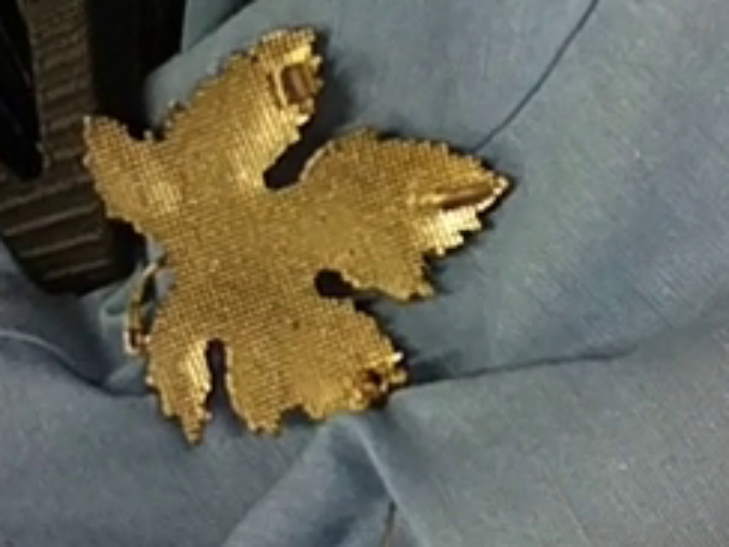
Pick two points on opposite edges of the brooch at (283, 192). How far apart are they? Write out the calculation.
True size ≈ 4.4 cm
Edge pixels: (221, 66), (385, 399)
Size in the image = √((385 − 221)² + (399 − 66)²) = 371 px
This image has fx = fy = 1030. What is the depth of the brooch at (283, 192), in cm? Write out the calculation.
Depth = focal length × true size / size in the image = 1030 × 4.4 / 371 = 12.2 cm
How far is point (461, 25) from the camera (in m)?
0.127
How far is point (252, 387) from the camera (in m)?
0.118
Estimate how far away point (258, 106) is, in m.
0.120
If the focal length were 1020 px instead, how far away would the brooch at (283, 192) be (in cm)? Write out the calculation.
Depth = focal length × true size / size in the image = 1020 × 4.4 / 371 = 12.1 cm
